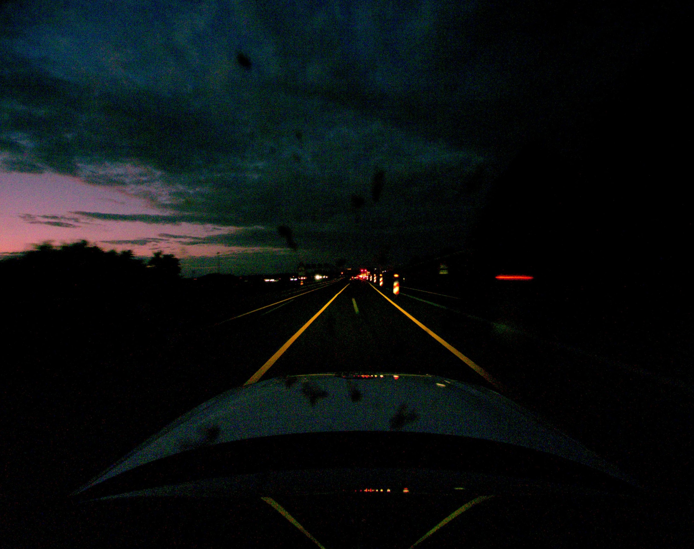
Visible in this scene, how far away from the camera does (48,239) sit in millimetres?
37792

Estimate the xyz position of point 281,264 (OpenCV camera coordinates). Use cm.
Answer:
(-742, -83, 2724)

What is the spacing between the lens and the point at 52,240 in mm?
38213

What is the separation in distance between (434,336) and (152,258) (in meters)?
68.4

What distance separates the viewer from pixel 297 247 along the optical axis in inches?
1090

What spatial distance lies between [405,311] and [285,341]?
575cm

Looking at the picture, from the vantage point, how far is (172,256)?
188ft

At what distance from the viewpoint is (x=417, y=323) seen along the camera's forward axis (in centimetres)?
782

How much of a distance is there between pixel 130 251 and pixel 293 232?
164 feet

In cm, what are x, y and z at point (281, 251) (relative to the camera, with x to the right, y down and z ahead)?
(-741, -220, 2713)

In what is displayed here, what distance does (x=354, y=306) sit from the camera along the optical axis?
12110 millimetres

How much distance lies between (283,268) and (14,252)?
29.3m

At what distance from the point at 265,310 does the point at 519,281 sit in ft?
55.6

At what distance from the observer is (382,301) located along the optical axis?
14.1 metres

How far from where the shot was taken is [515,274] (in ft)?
63.2

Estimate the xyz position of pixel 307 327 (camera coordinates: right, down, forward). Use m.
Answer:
(-1.29, 1.56, 7.52)

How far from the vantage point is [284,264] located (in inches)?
1078

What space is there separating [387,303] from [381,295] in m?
4.68
